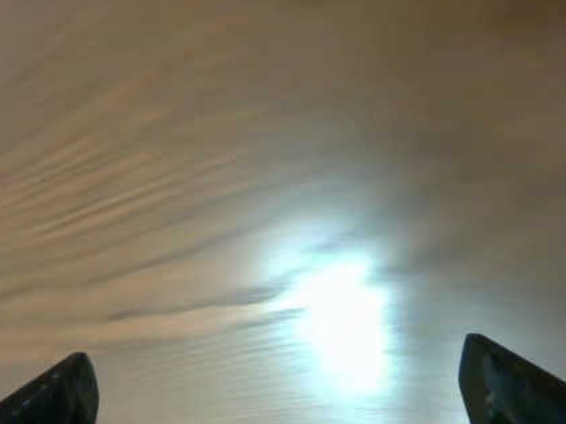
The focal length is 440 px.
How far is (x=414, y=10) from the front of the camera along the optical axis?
155 millimetres

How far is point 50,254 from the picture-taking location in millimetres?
240

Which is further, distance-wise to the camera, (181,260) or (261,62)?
(181,260)

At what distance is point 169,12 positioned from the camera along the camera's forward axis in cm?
17.4

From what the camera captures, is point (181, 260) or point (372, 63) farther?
point (181, 260)

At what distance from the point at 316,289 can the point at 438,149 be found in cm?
8.4

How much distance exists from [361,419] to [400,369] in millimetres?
41

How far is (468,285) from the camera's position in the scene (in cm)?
18.8

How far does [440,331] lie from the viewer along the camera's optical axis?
0.654 feet

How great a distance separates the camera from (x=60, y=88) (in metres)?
0.20

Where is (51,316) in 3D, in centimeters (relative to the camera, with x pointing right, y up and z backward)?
(-14.3, -6.5, -26.0)

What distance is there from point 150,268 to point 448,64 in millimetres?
168

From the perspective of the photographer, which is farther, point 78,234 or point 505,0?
point 78,234

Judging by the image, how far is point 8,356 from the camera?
28.5cm

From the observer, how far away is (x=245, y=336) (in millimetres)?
228

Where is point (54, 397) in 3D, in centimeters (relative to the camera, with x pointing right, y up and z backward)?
(-4.2, -3.4, -7.6)

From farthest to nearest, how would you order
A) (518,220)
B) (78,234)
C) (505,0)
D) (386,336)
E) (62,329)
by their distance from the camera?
(62,329), (78,234), (386,336), (518,220), (505,0)

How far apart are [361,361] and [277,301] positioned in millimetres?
52

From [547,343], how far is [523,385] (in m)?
0.14

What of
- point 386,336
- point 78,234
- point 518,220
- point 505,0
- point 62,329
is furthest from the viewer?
point 62,329

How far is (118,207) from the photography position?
217 mm

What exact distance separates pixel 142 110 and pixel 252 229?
7.3 cm

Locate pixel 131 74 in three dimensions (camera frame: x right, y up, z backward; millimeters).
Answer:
(-66, 60, -188)
